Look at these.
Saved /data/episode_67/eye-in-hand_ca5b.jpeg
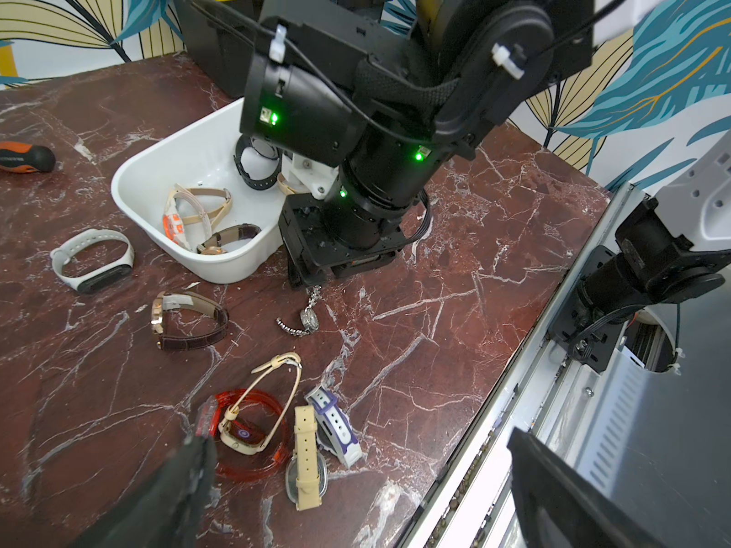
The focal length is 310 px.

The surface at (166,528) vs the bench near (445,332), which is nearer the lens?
The surface at (166,528).

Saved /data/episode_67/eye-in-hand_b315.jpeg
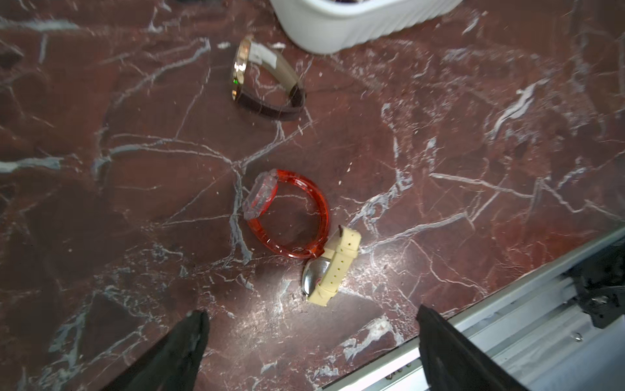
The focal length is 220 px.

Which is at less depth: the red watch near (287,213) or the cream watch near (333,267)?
The cream watch.

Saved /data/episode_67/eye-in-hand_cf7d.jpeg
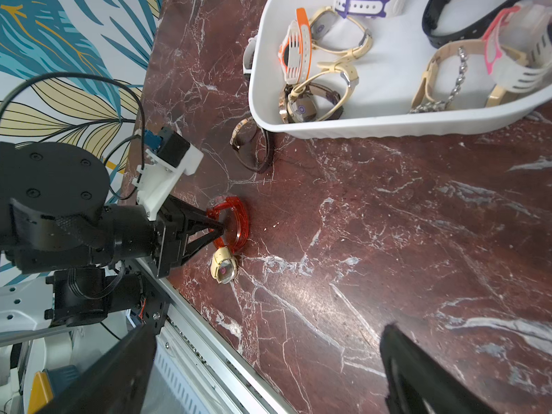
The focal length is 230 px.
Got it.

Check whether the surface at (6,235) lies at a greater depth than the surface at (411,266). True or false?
False.

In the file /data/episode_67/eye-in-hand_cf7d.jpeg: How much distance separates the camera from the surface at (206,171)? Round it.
39 cm.

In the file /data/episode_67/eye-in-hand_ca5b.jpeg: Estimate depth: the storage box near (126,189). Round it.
31 cm.

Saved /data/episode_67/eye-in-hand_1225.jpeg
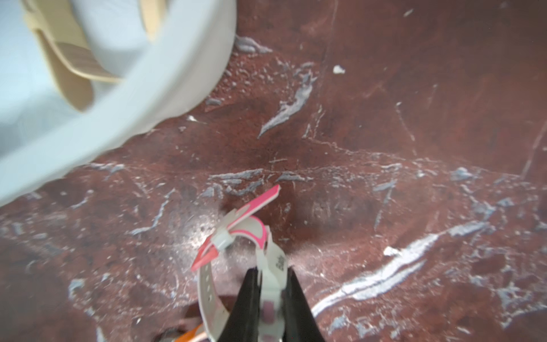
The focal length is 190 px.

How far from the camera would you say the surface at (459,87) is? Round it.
9 cm.

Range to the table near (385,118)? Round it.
10 cm.

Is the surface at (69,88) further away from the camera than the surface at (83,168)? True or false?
False.

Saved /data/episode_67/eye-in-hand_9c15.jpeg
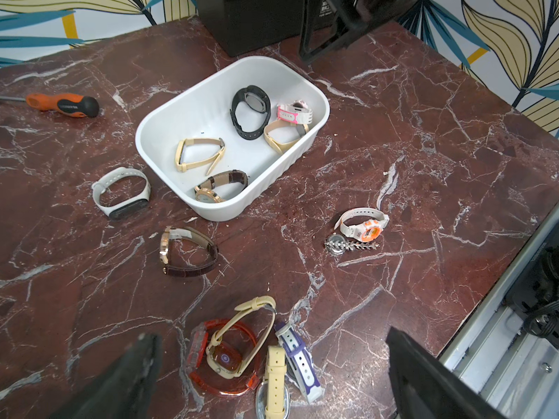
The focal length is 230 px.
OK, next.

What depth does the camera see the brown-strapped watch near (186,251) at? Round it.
29 cm.

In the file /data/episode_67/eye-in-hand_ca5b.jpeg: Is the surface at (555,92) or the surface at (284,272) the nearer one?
The surface at (284,272).

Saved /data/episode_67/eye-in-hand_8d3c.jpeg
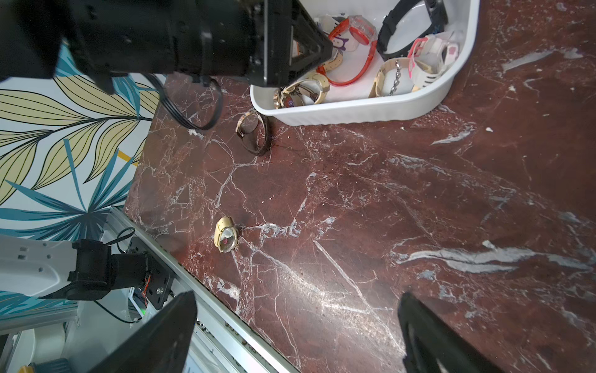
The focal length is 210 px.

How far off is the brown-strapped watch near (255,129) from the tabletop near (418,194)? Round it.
27 cm.

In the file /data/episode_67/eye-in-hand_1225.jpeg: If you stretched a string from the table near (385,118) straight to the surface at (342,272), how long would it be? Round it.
9 cm.

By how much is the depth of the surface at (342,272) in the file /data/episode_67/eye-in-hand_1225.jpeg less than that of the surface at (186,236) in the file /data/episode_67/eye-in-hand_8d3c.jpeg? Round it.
30 cm.

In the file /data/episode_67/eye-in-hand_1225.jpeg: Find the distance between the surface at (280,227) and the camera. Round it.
11 cm.

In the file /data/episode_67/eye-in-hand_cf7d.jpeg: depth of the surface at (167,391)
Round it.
39 cm.

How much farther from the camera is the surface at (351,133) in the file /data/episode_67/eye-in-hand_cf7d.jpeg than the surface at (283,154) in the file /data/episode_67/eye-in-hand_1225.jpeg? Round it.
12 cm.

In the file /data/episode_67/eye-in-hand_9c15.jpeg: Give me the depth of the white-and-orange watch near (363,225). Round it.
30 cm.

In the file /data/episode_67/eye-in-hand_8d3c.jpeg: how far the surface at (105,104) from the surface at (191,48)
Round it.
64 cm.

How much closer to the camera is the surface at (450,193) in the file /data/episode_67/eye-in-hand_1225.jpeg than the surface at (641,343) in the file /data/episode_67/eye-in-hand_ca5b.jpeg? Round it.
29 cm.

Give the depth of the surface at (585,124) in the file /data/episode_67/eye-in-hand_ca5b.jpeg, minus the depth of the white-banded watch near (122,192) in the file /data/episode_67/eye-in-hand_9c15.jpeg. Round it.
28 cm.

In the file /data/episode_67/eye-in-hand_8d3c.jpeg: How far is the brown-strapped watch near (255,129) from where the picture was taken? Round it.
37 cm.

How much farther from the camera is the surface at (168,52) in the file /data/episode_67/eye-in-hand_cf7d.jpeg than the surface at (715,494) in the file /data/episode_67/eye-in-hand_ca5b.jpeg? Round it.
19 cm.

